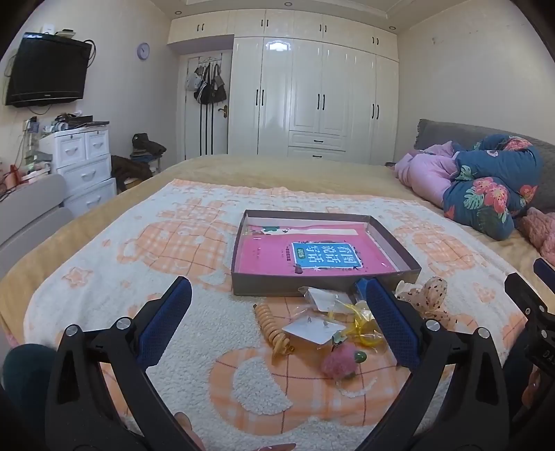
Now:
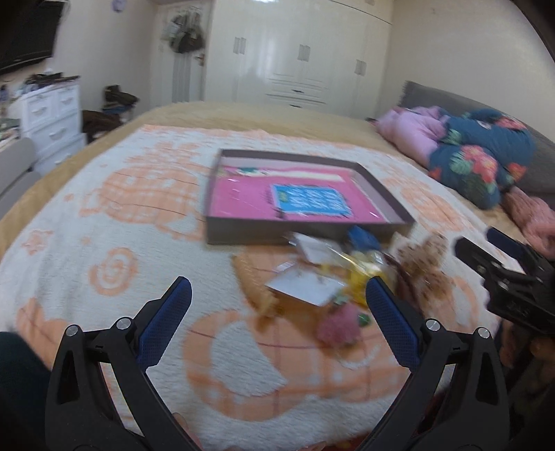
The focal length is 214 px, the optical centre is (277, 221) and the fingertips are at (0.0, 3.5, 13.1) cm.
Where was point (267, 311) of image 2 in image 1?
[280, 349]
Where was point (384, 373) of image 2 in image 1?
[380, 402]
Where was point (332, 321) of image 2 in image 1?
[334, 357]
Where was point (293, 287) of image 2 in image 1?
[303, 330]
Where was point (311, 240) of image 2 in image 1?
[321, 292]
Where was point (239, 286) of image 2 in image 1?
[259, 329]
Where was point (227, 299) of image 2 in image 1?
[248, 339]
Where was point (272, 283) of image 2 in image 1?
[286, 327]
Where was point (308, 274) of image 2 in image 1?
[317, 321]
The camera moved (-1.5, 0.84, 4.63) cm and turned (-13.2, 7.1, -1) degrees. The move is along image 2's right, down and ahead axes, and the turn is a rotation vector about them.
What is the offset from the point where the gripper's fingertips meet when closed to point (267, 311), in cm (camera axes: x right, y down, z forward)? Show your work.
Same point in image 1: (280, 349)
Lens distortion: too large to triangulate
Depth by eye ≈ 16.5 cm
Right of the camera ≈ -0.8 cm
Down from the camera ≈ 7.4 cm
From the fingertips = (right, down, depth) - fingertips = (-0.8, 7.4, 16.5) - (0.0, 3.5, 13.1) = (-0.8, 3.9, 3.4) cm
Would closing now pinch that exact spot? no
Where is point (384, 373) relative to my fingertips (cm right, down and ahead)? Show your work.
Same point in image 1: (380, 402)
Lens distortion: too large to triangulate
Depth by eye ≈ 13.2 cm
Right of the camera ≈ 9.3 cm
Down from the camera ≈ 13.1 cm
From the fingertips = (right, down, depth) - fingertips = (9.3, 13.1, 13.2) - (0.0, 3.5, 13.1) = (9.3, 9.6, 0.1) cm
Would closing now pinch that exact spot? no
